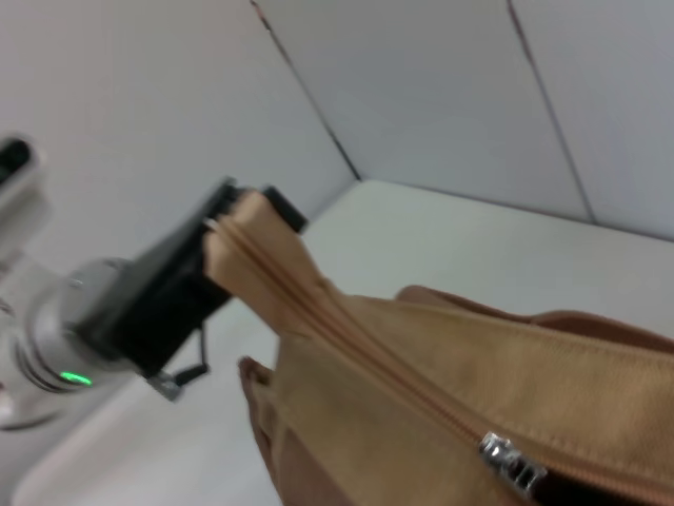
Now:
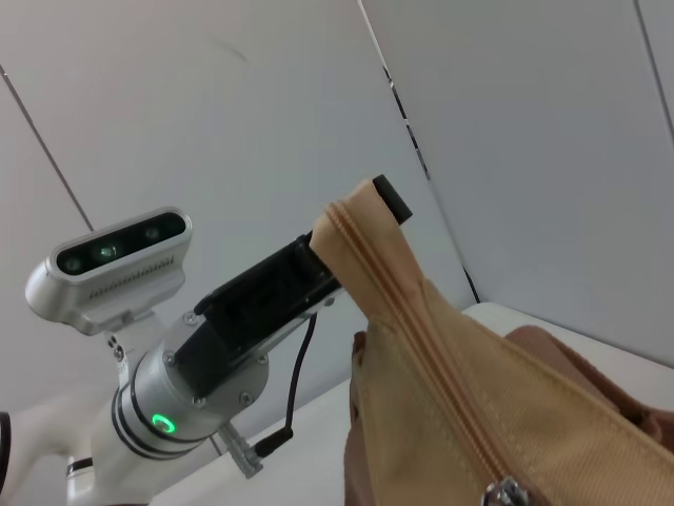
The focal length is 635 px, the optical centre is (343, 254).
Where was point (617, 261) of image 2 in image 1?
[475, 127]
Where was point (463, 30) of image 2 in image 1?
out of view
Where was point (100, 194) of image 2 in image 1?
out of view
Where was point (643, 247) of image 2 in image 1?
[496, 110]
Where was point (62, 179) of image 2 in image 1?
out of view
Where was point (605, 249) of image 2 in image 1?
[463, 116]
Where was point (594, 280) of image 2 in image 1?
[458, 147]
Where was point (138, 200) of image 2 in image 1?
out of view
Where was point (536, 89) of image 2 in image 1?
out of view
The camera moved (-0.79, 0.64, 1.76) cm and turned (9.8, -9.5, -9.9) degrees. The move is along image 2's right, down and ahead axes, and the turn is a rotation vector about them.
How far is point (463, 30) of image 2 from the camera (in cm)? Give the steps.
Same point in image 1: out of view, so can't triangulate
Depth ~ 60.2 cm
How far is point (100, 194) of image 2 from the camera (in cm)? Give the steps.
Same point in image 1: out of view, so can't triangulate
Depth ~ 70.8 cm
